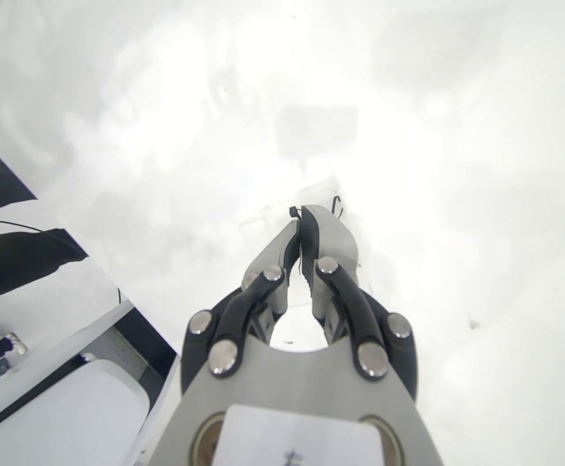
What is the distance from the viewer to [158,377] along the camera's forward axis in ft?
1.89

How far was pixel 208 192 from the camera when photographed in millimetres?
212

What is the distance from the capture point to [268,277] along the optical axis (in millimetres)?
83

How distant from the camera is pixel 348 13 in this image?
141mm

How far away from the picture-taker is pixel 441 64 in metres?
0.14

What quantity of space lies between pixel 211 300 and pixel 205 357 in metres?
0.23

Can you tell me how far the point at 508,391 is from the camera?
0.21 meters

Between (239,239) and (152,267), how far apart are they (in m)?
0.15

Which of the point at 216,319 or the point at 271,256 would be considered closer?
the point at 216,319

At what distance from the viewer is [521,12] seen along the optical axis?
122 mm

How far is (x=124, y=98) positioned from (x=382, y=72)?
243 millimetres

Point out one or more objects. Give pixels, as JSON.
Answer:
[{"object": "thin black zip tie", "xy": [292, 213]}]

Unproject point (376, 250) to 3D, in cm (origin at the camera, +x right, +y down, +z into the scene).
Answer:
(7.5, 3.2, 19.2)

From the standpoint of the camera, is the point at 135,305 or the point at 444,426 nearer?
the point at 444,426

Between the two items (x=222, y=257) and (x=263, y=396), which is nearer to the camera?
(x=263, y=396)

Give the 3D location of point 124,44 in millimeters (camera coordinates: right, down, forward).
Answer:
(-162, -160, 181)

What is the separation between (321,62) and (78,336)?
593mm

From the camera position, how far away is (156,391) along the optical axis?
0.52 meters
